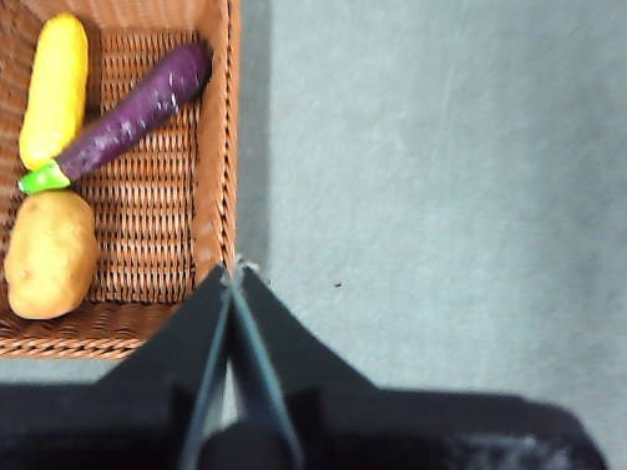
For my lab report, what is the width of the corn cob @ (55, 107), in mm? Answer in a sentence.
Side to side, the width of the corn cob @ (55, 107) is about 43 millimeters.
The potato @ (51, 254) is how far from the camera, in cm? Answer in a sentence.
The potato @ (51, 254) has a depth from the camera of 37.6 centimeters.
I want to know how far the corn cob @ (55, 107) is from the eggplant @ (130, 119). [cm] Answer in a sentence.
The 3D distance between the corn cob @ (55, 107) and the eggplant @ (130, 119) comes to 6.0 centimeters.
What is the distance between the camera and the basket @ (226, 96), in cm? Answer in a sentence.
From where the picture was taken, the basket @ (226, 96) is about 40.0 centimeters away.
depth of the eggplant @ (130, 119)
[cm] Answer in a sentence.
The camera is separated from the eggplant @ (130, 119) by 40.6 centimeters.
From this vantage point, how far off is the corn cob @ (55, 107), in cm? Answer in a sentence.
The depth of the corn cob @ (55, 107) is 41.8 centimeters.
